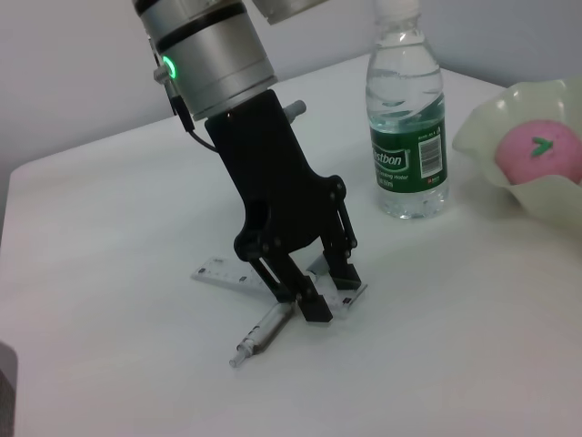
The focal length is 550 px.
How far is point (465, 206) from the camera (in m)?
0.468
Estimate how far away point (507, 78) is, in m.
0.686
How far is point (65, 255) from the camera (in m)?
0.534
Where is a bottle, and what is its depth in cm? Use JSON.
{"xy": [408, 124], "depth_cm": 41.7}
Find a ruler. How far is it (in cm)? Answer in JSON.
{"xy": [238, 278], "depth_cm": 44.3}
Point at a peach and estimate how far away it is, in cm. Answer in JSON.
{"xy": [541, 150], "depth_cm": 42.2}
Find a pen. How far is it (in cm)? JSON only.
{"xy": [262, 332], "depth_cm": 37.1}
